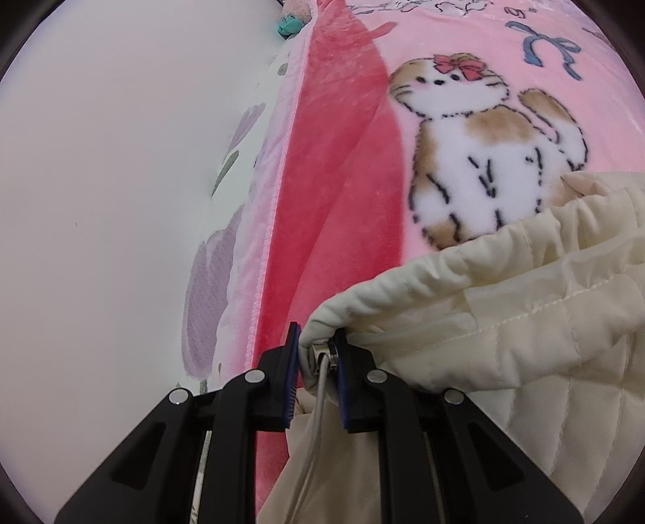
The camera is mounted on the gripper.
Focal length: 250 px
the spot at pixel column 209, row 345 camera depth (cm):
30.5
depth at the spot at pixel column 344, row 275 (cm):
16.4
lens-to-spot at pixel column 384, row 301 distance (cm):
9.9
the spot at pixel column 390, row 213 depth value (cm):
16.6
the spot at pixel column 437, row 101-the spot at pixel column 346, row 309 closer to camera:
spot at pixel column 346, row 309
